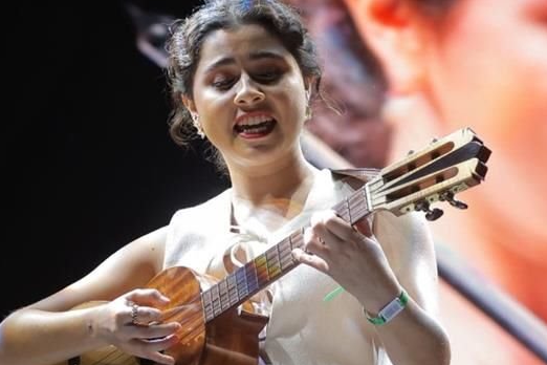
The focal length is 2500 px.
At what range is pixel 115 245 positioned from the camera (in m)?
6.69

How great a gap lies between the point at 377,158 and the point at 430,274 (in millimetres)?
2497

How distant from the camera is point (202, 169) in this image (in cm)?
678

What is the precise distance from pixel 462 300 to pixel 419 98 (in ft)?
1.88

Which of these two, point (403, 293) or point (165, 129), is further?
point (165, 129)

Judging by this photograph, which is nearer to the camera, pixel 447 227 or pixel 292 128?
pixel 292 128

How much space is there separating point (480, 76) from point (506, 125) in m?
0.16

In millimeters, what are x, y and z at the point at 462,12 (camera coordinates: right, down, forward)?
(508, -457, 6710)

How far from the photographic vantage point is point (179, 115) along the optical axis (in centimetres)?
487

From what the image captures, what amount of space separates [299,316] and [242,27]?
577 mm

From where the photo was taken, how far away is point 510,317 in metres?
6.46

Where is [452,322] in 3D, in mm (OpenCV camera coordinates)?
(462, 362, 6450)

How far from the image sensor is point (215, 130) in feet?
14.1

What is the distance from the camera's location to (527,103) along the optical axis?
6.59 m

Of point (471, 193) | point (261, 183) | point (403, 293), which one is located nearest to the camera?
point (403, 293)

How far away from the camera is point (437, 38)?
6.71m

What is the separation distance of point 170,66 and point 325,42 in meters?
2.05

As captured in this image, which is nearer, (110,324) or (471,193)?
(110,324)

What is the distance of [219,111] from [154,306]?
37 centimetres

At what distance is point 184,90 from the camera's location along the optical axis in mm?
4561

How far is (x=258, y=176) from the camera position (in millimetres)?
4392

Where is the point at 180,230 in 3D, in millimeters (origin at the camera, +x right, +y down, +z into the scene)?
(-169, 87, 4550)

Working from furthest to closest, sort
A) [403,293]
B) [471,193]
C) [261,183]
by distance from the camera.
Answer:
[471,193]
[261,183]
[403,293]
